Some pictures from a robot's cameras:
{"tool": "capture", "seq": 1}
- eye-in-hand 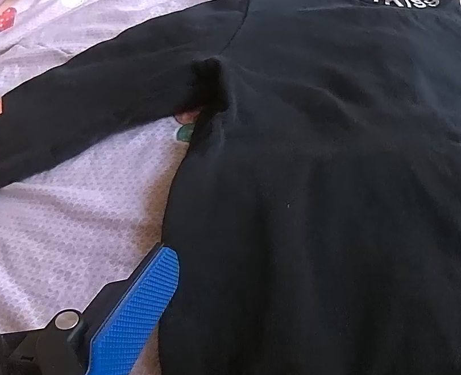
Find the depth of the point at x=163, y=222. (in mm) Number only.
193

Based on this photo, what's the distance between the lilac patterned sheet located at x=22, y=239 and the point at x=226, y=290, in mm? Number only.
147

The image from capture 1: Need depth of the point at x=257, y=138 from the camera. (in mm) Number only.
226

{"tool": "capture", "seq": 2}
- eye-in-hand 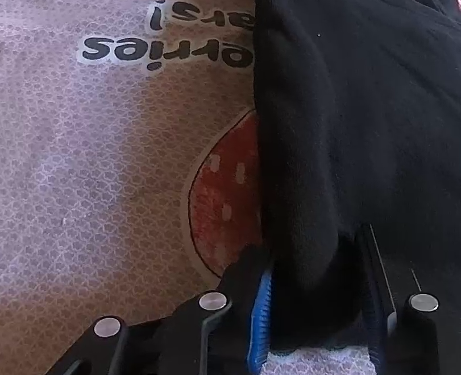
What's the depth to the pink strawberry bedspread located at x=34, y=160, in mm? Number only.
136

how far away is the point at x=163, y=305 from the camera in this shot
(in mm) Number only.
120

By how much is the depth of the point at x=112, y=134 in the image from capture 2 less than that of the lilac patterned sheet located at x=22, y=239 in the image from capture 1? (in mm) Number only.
62

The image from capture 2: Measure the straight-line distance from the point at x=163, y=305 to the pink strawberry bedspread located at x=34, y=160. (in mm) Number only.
82

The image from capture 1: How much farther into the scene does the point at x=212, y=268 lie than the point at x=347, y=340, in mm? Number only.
24

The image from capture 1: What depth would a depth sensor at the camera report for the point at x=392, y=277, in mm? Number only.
168

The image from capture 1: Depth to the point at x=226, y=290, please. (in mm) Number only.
174

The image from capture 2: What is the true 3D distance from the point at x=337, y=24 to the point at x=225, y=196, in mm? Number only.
102

